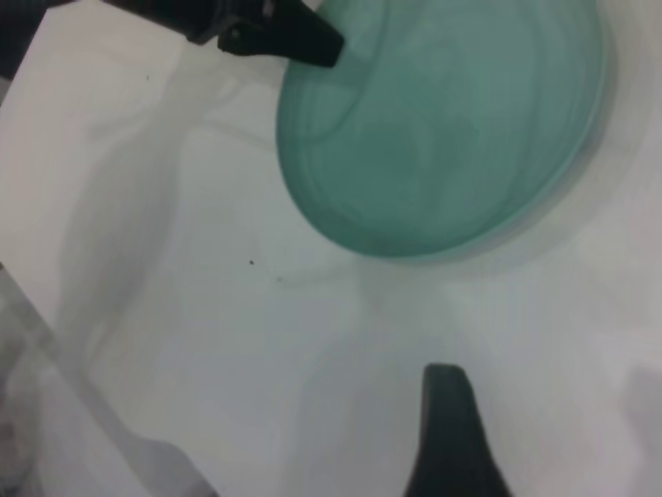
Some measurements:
**Which one's further back, the spot at pixel (456, 186) or the spot at pixel (331, 164)?**
the spot at pixel (331, 164)

**How far is the plate at pixel (445, 136) from where the picture was taken?**
13.4in

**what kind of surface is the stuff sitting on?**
a white tabletop

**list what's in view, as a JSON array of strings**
["green plate", "white tabletop", "black gripper fingers"]

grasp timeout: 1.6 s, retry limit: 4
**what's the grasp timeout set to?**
The grasp timeout is set to 1.6 s.

**From the camera, how far is the spot at pixel (283, 472)?**
14.7in

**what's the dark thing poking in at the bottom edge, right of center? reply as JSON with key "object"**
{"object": "black gripper finger"}

